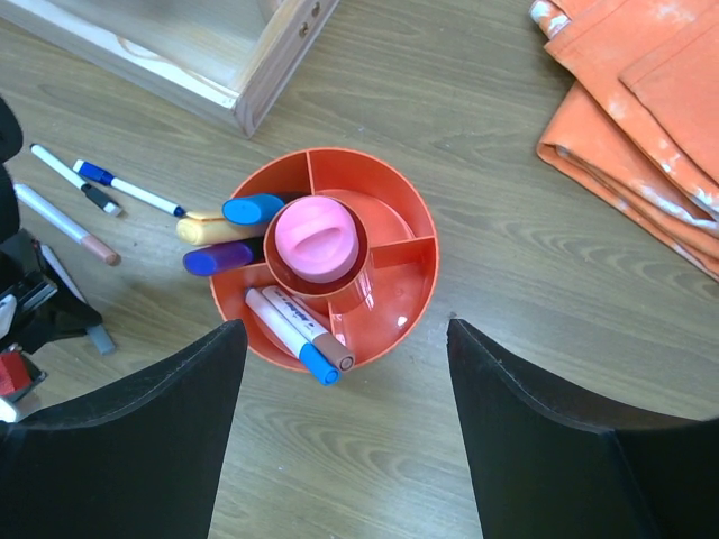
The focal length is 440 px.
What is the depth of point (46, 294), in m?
0.258
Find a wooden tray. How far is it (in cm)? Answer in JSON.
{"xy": [220, 58], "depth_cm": 41.9}
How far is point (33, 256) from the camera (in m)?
0.276
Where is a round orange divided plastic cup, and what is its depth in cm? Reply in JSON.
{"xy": [371, 309], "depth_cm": 34.4}
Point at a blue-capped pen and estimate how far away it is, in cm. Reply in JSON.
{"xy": [85, 168], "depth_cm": 39.6}
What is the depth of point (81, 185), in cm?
39.5
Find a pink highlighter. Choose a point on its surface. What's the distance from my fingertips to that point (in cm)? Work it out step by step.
Where the fingertips would meet: pixel (344, 330), depth ≈ 14.9 cm
Pink highlighter: pixel (316, 233), depth ≈ 21.9 cm
Forward = object depth − fingertip depth = 21.9 − 14.9 = 7.0 cm
Right of the fingertips ≈ -1.7 cm
Down from the fingertips ≈ -3.9 cm
Total distance = √(forward² + right² + down²) = √(7.0² + (-1.7)² + (-3.9)²) = 8.2 cm
